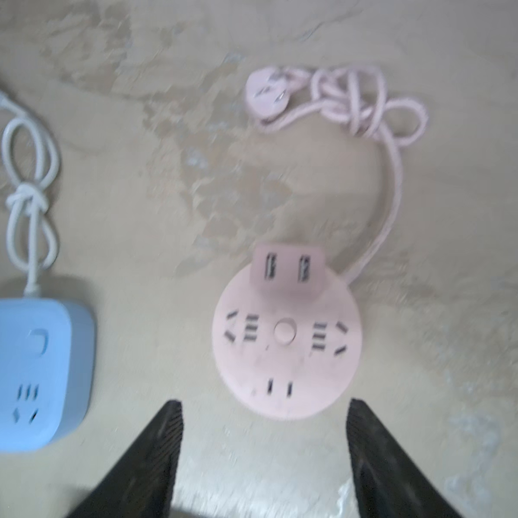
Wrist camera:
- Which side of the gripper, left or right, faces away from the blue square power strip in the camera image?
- Right.
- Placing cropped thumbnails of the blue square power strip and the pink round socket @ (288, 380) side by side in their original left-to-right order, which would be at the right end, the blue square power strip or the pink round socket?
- The pink round socket.
